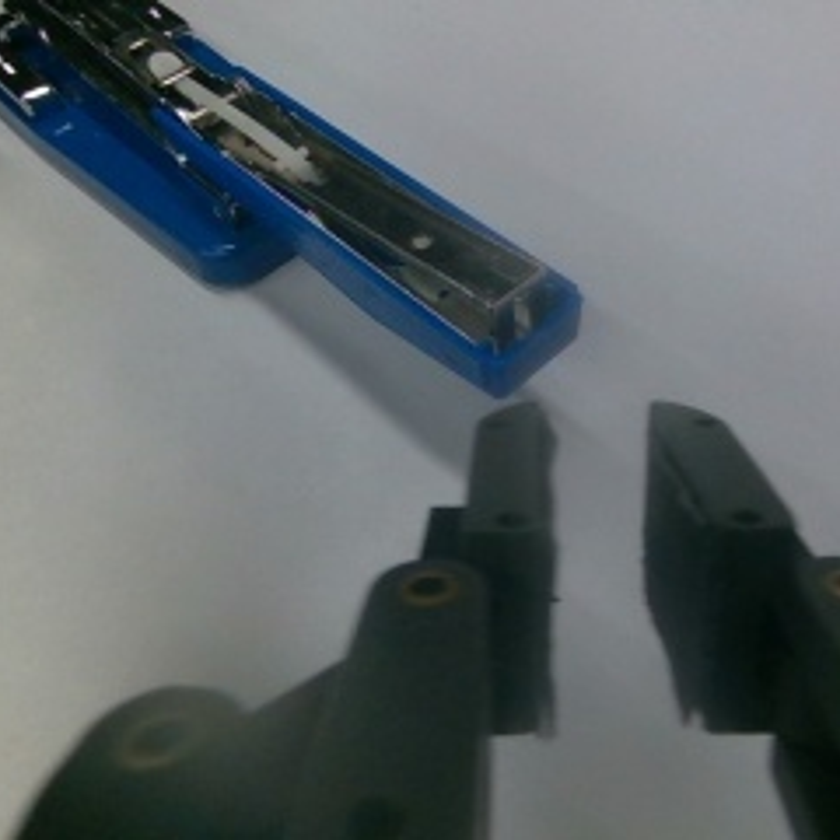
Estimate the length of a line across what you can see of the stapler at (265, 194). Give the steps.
True span ≈ 4.7 cm
Opposite edges: (207, 280), (319, 115)
Span in the image = √((319 - 207)² + (280 - 115)²) = 199 px
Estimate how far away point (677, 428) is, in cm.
9.3
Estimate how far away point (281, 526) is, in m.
0.152
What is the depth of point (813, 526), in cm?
15.1
